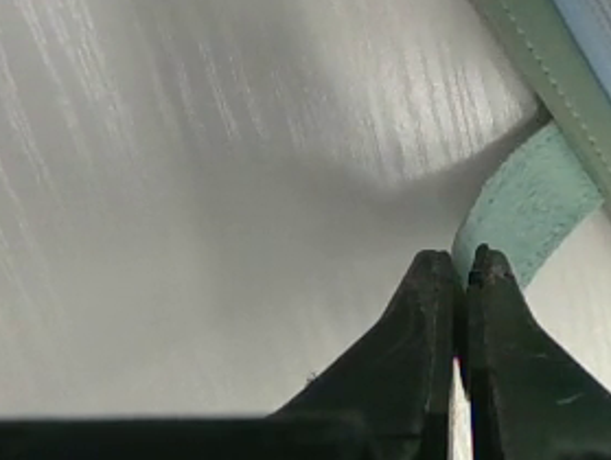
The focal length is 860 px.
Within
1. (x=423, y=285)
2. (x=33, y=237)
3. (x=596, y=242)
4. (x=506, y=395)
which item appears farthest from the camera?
(x=596, y=242)

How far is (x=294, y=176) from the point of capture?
0.15 meters

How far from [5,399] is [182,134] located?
0.05 m

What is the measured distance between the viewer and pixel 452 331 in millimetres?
106

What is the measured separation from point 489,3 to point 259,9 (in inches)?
1.56

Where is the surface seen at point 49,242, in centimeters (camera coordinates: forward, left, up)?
(14.5, 4.0, -0.2)

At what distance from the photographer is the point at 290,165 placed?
152 mm

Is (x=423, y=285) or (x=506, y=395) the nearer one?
(x=506, y=395)

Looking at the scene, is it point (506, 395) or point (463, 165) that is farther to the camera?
point (463, 165)

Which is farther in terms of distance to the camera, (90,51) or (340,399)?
(90,51)

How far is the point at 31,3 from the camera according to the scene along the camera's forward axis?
0.13 metres

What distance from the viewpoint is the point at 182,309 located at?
0.510 feet

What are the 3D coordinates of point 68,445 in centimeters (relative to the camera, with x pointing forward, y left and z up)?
(3.7, 0.9, -0.8)

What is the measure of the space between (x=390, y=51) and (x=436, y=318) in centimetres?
6.0

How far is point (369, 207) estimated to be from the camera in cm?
15.9

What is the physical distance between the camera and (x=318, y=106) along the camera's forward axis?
0.491ft

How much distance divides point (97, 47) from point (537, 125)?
82mm

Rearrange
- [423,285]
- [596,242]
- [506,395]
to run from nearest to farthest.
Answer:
1. [506,395]
2. [423,285]
3. [596,242]

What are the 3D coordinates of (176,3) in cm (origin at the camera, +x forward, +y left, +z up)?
(13.7, 2.0, 3.6)

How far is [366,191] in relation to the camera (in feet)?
0.52

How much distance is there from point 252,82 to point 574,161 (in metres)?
0.07

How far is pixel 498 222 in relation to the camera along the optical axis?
16.3 cm
